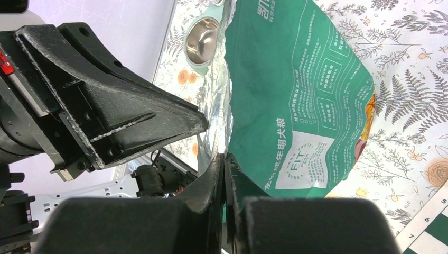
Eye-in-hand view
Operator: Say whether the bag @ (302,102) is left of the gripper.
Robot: No.
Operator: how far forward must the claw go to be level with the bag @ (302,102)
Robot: 69 millimeters.
